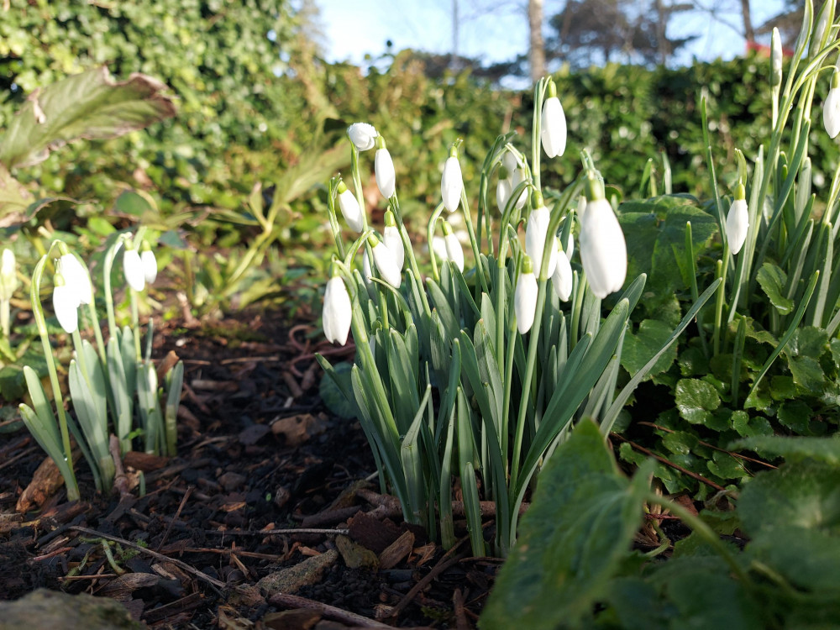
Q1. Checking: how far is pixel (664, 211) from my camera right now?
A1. 14.6 inches

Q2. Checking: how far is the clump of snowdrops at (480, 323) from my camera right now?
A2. 10.9 inches

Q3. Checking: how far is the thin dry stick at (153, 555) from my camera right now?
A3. 12.6 inches

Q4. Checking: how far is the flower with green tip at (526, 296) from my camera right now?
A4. 9.8 inches

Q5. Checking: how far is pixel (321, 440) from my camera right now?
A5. 16.3 inches

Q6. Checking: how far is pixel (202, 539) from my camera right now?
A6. 13.0 inches

